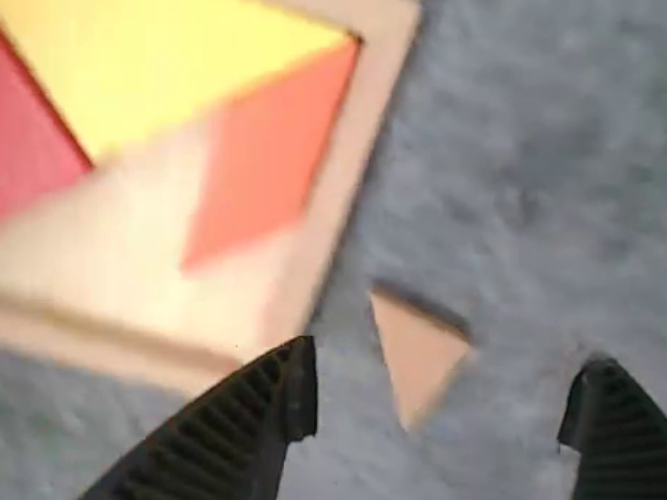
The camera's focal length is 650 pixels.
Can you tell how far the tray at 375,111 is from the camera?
0.164 metres
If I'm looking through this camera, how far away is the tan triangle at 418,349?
0.186 metres
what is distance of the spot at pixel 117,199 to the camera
0.179 metres
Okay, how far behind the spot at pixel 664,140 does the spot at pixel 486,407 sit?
0.036 metres
